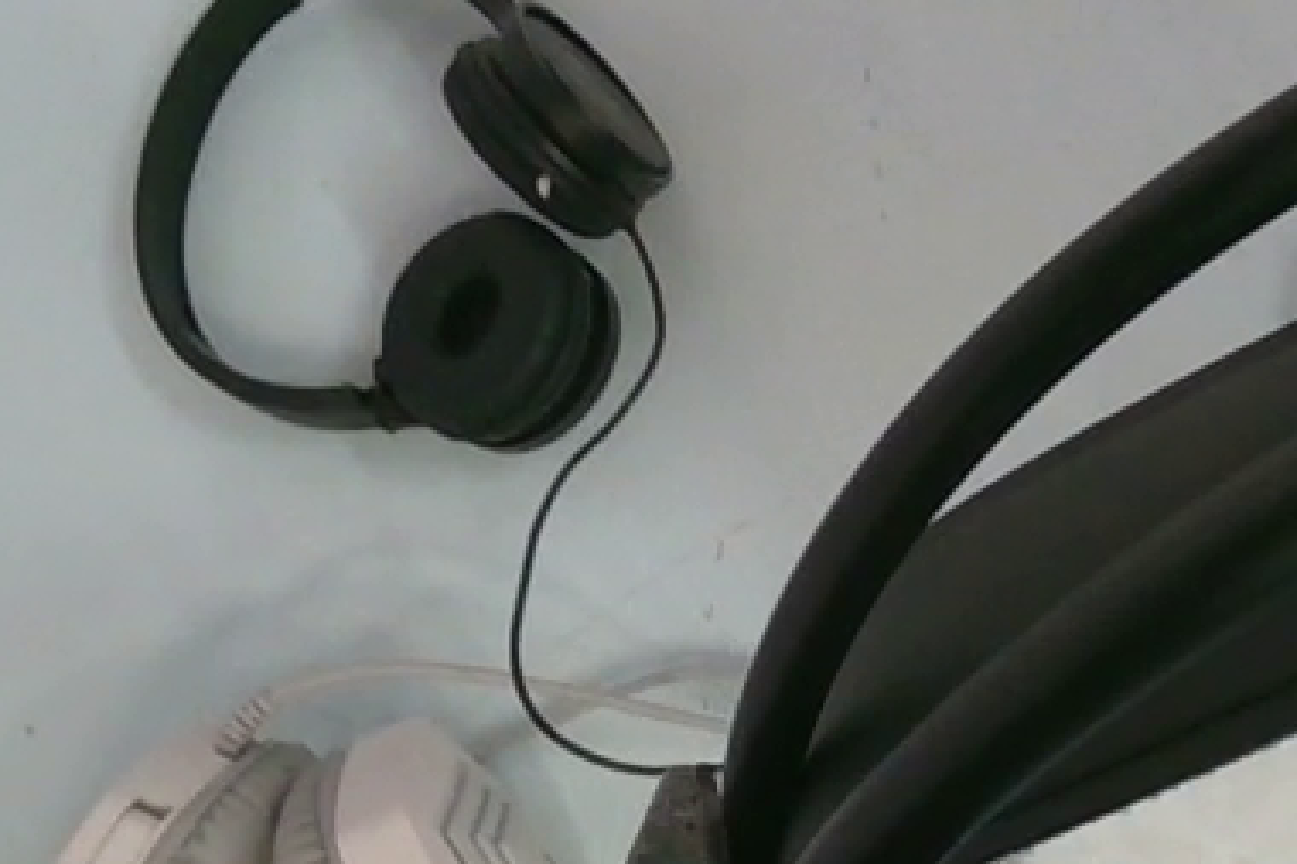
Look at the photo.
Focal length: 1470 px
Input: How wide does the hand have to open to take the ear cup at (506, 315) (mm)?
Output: Roughly 71 mm
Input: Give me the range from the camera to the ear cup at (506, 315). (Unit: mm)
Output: Roughly 419 mm
